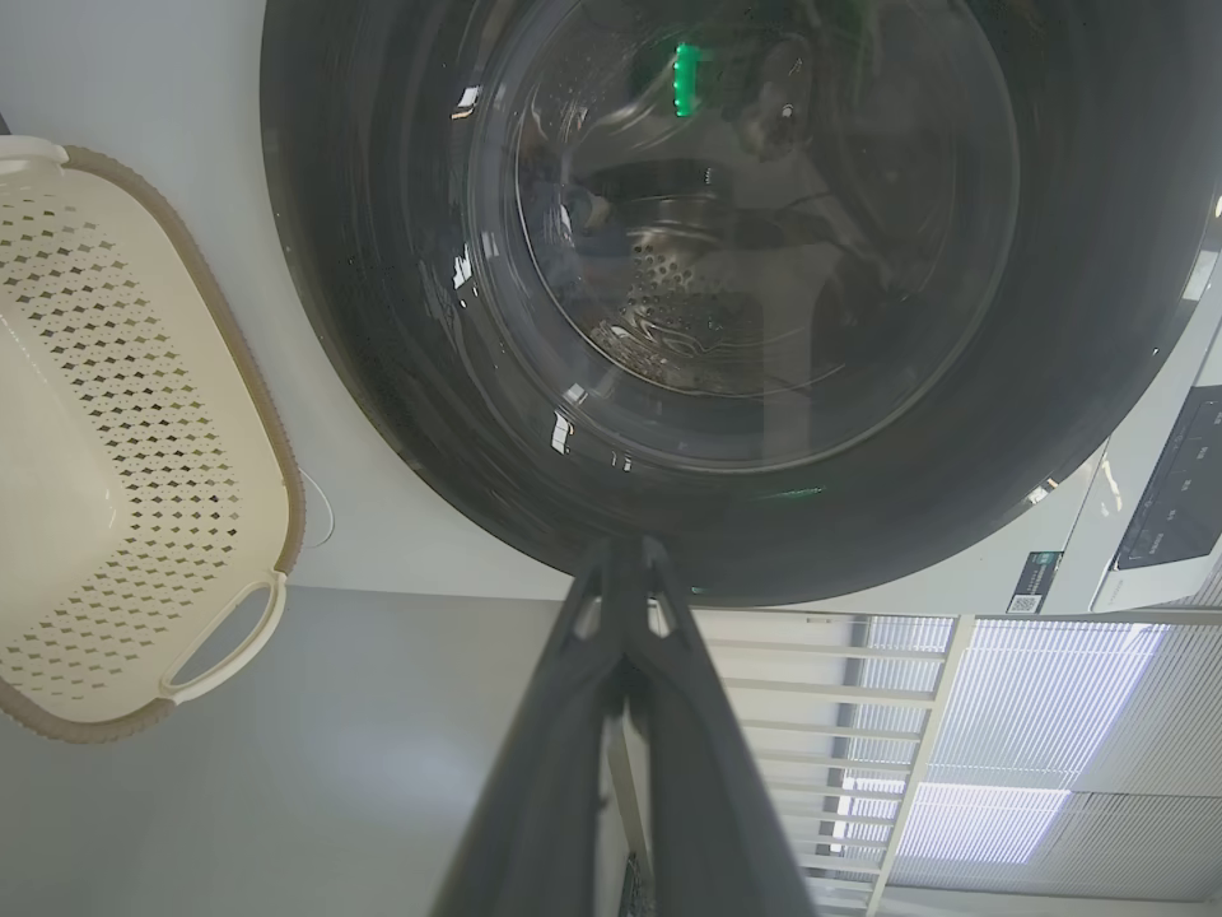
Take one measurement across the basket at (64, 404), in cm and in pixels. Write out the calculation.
Actual span ≈ 29.6 cm
Edge pixels: (64, 149), (64, 739)
Span in pixels = 739 - 149 = 590 px
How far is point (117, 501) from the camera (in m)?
0.45
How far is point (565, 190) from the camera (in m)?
0.36
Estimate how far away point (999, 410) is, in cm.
35.0
